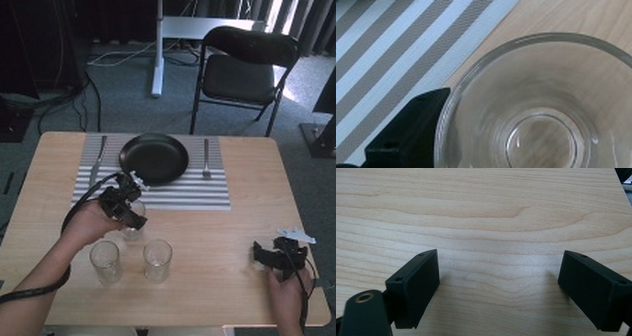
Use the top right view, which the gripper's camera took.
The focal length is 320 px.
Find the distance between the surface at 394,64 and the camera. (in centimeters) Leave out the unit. 23.9
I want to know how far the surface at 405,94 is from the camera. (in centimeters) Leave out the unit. 23.3
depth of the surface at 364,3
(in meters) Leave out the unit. 0.253
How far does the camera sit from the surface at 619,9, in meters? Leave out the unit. 0.215
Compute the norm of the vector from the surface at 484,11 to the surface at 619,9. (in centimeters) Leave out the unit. 9.4
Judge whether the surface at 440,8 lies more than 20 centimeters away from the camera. Yes
